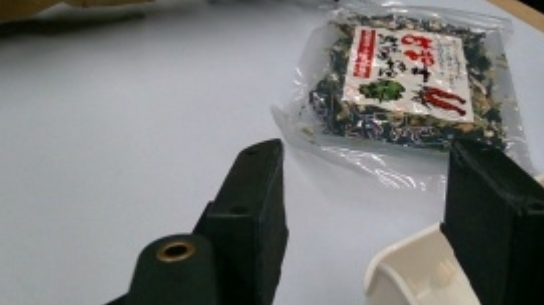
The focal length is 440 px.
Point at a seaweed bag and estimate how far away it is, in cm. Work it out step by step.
Position in the image: (404, 81)
Endpoints: (292, 97), (514, 97)
Apparent size = 514 - 292 = 222 px
Actual size: about 17.9 cm
Depth = focal length * actual size / apparent size = 440 * 17.9 / 222 = 35.5 cm
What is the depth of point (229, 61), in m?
0.383
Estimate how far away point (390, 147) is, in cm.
30.5
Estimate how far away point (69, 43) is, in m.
0.387
